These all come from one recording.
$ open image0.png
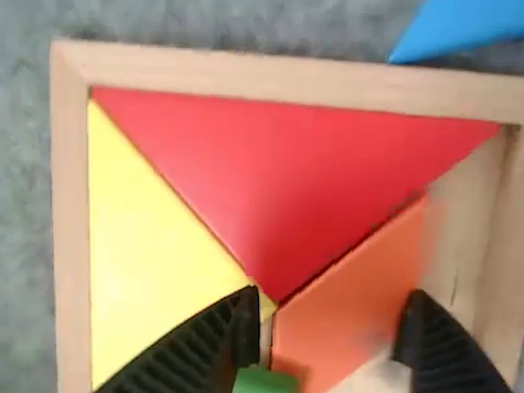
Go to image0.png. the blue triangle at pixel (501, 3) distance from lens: 11 centimeters
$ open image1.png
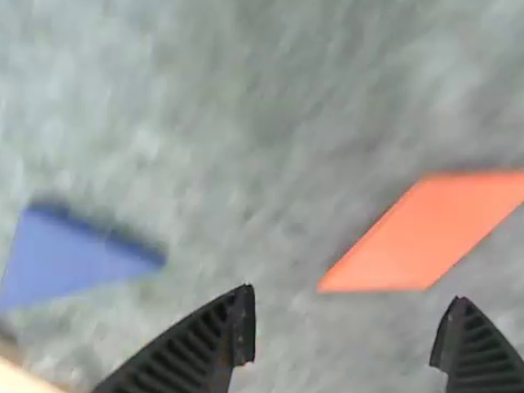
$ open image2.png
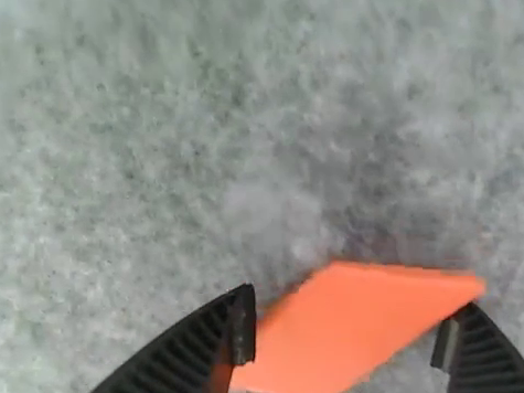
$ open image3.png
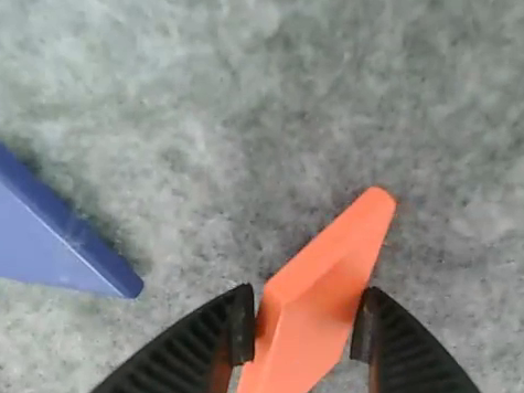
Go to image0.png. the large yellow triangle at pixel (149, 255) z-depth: 13 centimeters
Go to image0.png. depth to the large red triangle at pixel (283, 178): 12 centimeters
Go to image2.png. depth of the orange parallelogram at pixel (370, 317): 12 centimeters
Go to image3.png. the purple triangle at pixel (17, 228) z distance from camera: 12 centimeters
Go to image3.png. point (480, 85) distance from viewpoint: 11 centimeters
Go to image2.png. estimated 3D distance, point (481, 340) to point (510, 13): 7 centimeters
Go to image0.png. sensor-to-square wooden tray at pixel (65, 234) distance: 13 centimeters
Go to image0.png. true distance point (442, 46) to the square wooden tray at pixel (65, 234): 10 centimeters
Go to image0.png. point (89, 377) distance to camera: 14 centimeters
